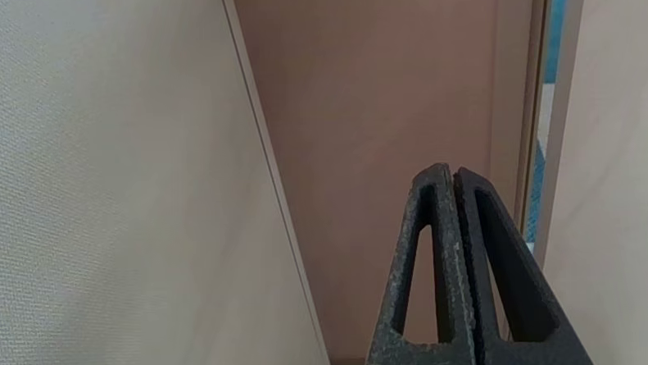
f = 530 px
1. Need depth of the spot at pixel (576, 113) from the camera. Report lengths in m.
0.498 m
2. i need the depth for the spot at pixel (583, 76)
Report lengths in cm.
47.4 cm
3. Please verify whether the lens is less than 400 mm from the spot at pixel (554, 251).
no
